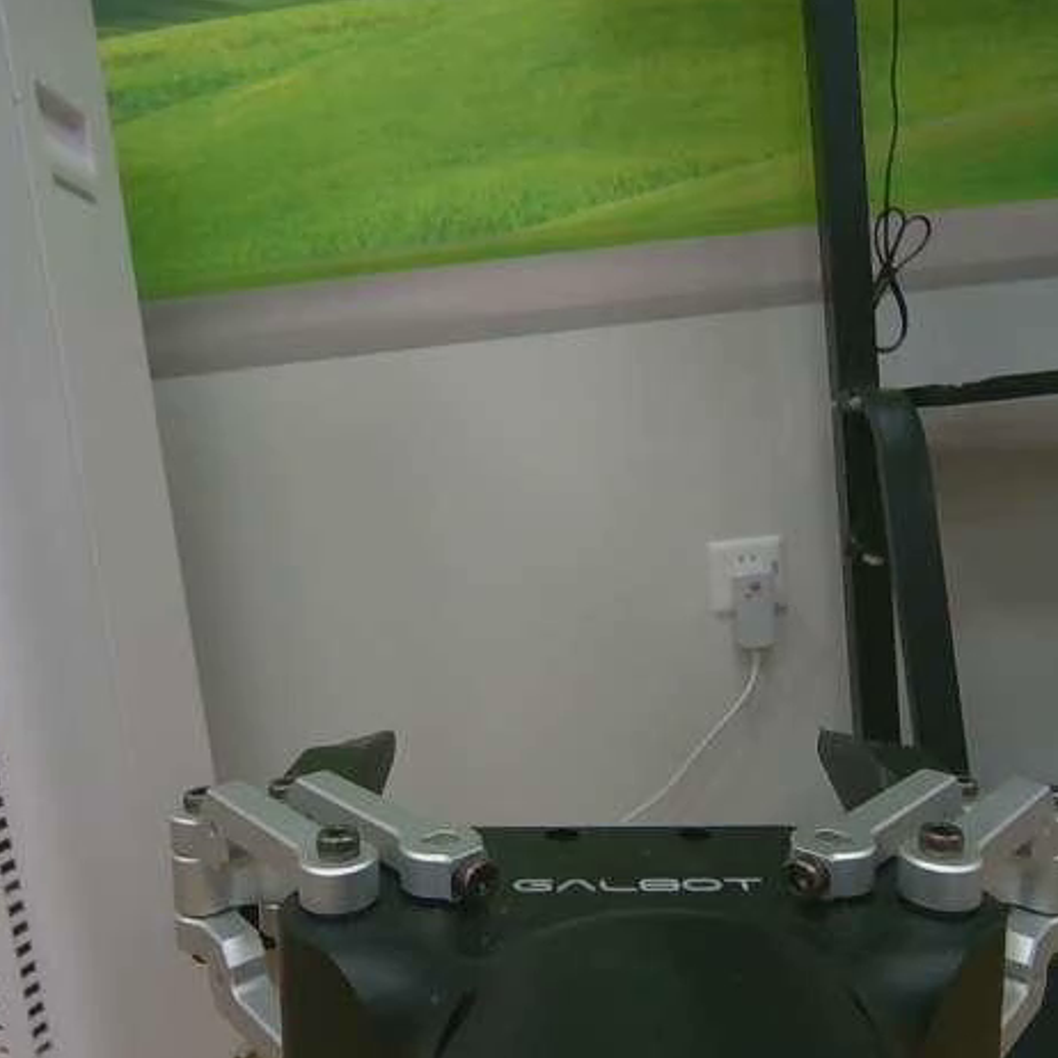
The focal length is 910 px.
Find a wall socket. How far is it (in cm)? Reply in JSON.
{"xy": [749, 553], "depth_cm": 103.3}
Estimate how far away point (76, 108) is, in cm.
70.1
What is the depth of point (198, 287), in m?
0.984
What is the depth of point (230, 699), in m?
1.048
